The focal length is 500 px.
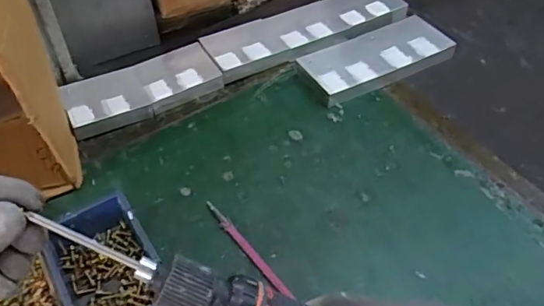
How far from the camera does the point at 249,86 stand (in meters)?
0.708

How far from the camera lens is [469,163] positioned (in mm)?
609

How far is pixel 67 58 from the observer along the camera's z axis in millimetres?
644

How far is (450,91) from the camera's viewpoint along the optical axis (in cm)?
70.7

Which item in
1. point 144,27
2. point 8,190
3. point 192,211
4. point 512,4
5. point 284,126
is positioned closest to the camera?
point 8,190

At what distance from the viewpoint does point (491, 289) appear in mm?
506

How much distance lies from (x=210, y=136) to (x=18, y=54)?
0.255 metres

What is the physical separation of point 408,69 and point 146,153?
378 millimetres

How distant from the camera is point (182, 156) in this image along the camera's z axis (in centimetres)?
61.6

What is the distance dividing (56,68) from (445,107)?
1.708 ft

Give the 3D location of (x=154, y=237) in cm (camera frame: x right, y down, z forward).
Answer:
(-12.8, 9.2, 54.0)

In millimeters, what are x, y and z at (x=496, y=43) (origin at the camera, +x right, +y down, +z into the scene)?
(326, -162, 762)

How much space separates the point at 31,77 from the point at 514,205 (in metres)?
0.525

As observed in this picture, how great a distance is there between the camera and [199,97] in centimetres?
69.1

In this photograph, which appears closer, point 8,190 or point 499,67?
point 8,190

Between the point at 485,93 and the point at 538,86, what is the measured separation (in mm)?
73

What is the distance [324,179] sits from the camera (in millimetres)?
599

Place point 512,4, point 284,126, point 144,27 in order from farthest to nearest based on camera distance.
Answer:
point 512,4
point 144,27
point 284,126

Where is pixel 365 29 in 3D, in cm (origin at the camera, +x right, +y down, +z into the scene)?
(13.8, -18.3, 75.5)

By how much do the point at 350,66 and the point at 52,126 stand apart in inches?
15.51

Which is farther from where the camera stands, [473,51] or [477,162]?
[473,51]

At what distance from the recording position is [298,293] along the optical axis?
0.500 m

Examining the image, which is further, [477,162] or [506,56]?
[506,56]
